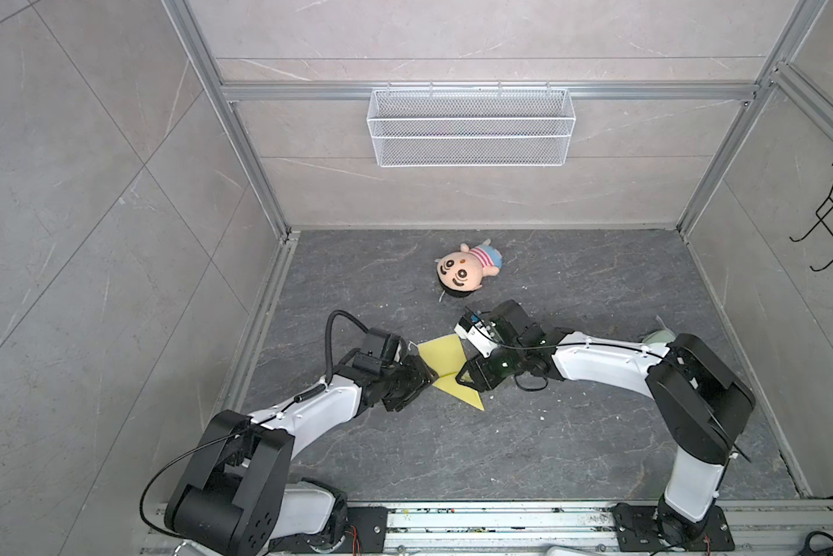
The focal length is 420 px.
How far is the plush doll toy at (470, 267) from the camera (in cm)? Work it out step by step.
Actual size ≈ 18.3 cm
Edge pixels: (439, 284), (500, 250)
Size in the image = √((500 − 439)² + (284 − 250)²) = 70 px
Depth = focal length × actual size / size in the image = 420 × 18.3 / 70 = 109.8 cm
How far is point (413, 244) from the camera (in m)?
1.198
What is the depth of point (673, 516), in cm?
65.5
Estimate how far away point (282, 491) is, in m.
0.461
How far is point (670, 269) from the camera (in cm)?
114.6
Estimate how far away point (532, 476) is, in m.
0.811
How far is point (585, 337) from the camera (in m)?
0.652
